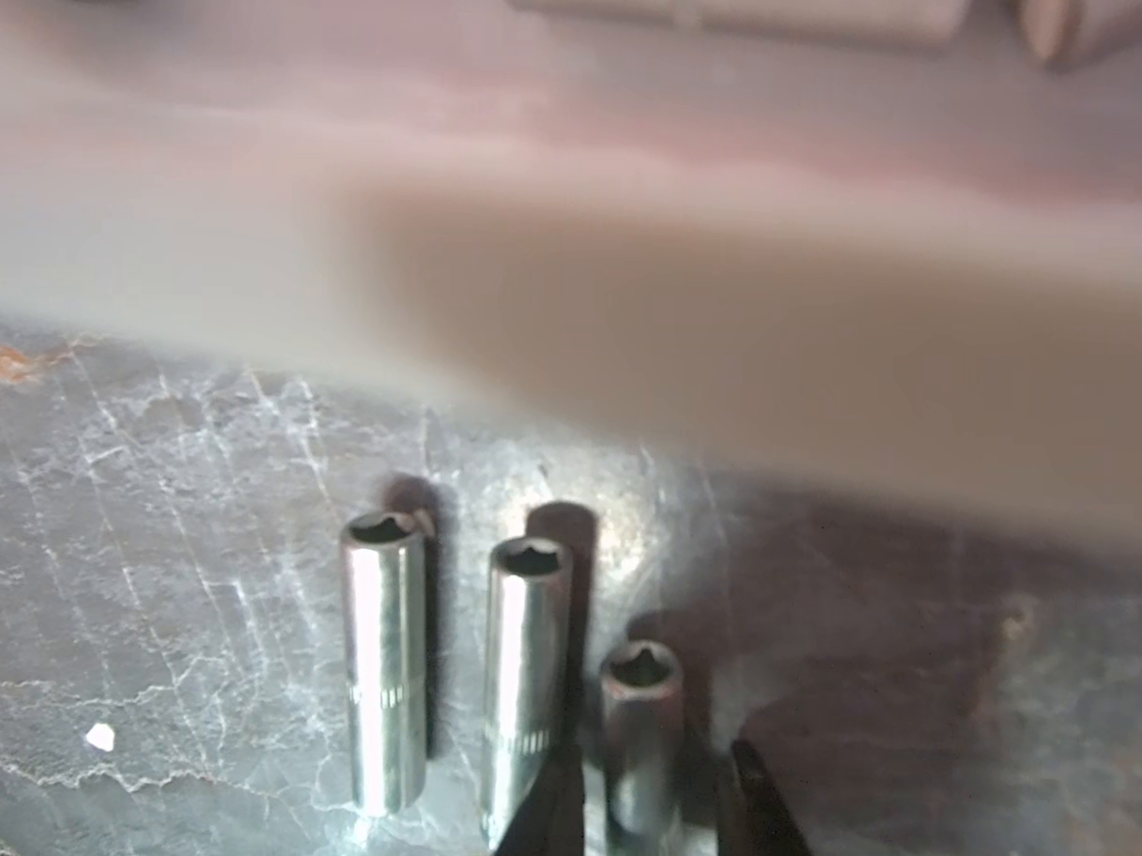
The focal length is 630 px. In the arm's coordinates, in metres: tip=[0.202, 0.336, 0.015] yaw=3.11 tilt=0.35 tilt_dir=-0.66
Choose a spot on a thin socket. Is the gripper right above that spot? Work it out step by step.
Thin socket: at (643, 674)
Where the gripper would land: (645, 790)
Error right in the image ~ -0.001 m
Error up in the image ~ 0.018 m
Image right, in the arm's axes = (cos(yaw), sin(yaw)) = (cos(3.11), sin(3.11)) = (-1.000, 0.032)
Image up, in the arm's axes = (-sin(yaw), cos(yaw)) = (-0.032, -1.000)
Move = error right * image right + error up * image up = -0.001 * (-1.000, 0.032) + 0.018 * (-0.032, -1.000) = (0.000, -0.018) m
New position = tip + move = (0.202, 0.336) + (0.000, -0.018) = (0.202, 0.318) m
Length of the move = sqrt(0.000**2 + (-0.018)**2) = 0.018 m
Lined up (within 0.02 m)? 0.018 < 0.02, so yes
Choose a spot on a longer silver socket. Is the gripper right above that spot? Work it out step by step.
Longer silver socket: at (380, 541)
Where the gripper would land: (645, 790)
Error right in the image ~ -0.040 m
Error up in the image ~ 0.034 m
Image right, in the arm's axes = (cos(yaw), sin(yaw)) = (cos(3.11), sin(3.11)) = (-1.000, 0.032)
Image up, in the arm's axes = (-sin(yaw), cos(yaw)) = (-0.032, -1.000)
Move = error right * image right + error up * image up = -0.040 * (-1.000, 0.032) + 0.034 * (-0.032, -1.000) = (0.039, -0.035) m
New position = tip + move = (0.202, 0.336) + (0.039, -0.035) = (0.241, 0.301) m
Length of the move = sqrt(0.039**2 + (-0.035)**2) = 0.052 m
Lined up (within 0.02 m)? 0.052 >= 0.02, so no
